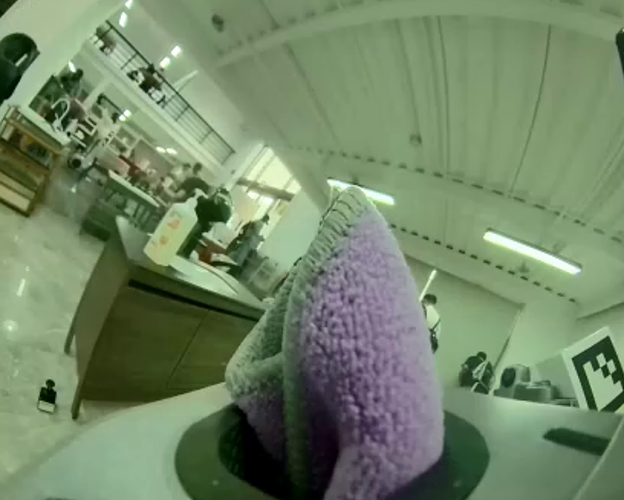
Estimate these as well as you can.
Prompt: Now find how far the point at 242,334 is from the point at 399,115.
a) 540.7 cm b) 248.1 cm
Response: b

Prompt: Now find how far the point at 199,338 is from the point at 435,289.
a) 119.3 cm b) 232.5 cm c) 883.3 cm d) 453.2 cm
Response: d

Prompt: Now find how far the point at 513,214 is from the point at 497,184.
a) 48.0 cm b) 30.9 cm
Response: a

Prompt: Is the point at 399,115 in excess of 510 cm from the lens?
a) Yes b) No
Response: b

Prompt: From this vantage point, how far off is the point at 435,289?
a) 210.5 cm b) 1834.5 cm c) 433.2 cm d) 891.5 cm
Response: c

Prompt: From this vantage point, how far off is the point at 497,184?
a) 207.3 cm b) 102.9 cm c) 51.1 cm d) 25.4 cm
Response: a

